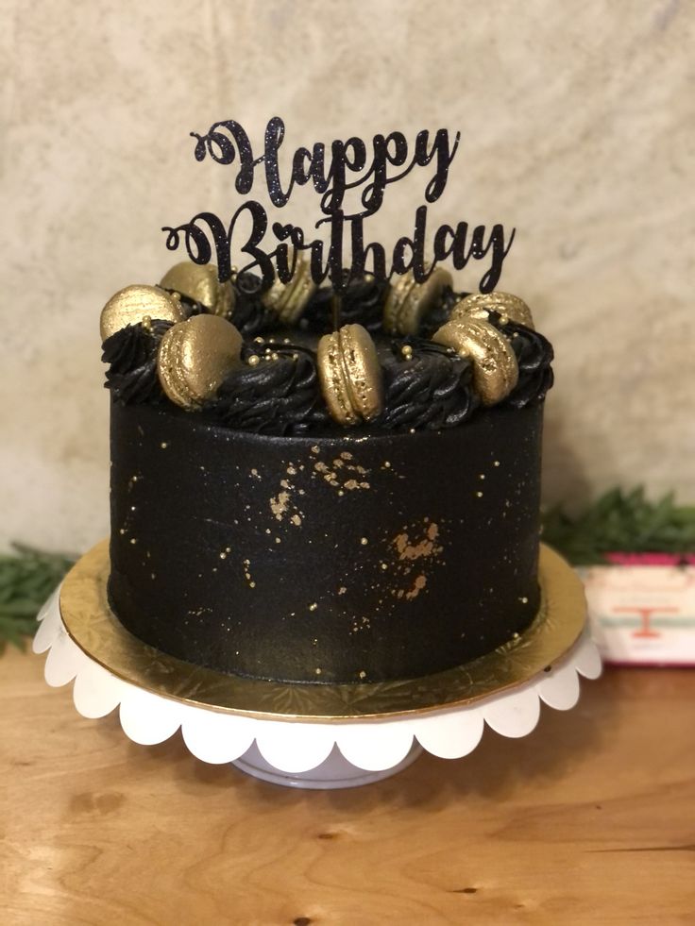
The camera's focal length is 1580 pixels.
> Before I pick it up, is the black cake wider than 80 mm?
yep
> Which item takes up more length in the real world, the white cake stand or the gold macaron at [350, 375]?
the white cake stand
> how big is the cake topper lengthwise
around 170 mm
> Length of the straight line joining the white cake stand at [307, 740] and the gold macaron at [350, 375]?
around 165 mm
